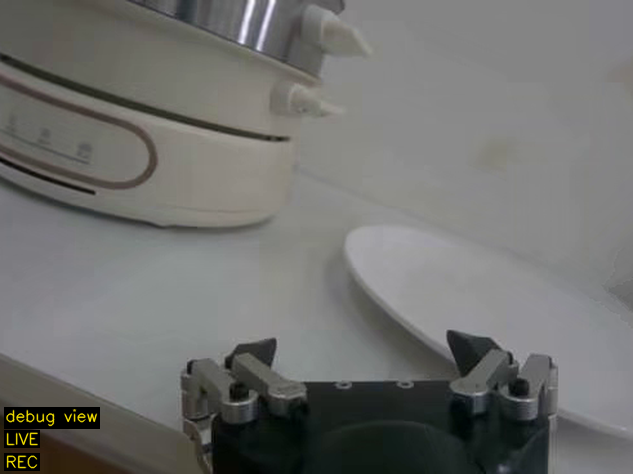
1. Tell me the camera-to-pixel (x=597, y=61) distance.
23.9 in.
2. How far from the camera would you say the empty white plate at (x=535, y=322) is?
15.5 in.
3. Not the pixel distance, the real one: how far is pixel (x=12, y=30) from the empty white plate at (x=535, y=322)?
18.8 in.
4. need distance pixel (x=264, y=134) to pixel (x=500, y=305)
11.0 in.
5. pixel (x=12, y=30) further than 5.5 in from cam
Yes.
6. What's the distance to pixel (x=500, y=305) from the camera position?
16.2 in.
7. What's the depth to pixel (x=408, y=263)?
16.7 in.
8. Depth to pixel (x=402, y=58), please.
26.6 in.
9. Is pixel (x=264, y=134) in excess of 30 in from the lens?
No.
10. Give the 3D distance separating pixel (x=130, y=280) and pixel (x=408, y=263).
10.1 in.
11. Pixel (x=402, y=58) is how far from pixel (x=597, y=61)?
11.4 in.
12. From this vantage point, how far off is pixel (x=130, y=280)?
10.7 in.
